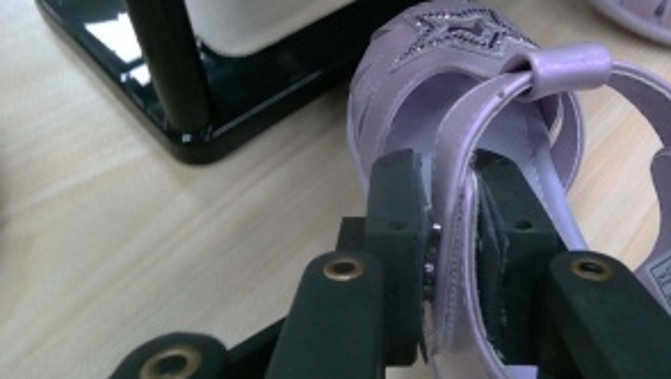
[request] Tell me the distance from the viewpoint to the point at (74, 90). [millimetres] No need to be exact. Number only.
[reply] 211
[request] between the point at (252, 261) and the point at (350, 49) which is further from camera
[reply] point at (350, 49)
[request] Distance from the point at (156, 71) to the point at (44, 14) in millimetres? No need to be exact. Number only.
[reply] 105
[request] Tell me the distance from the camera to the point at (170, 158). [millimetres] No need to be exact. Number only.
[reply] 193
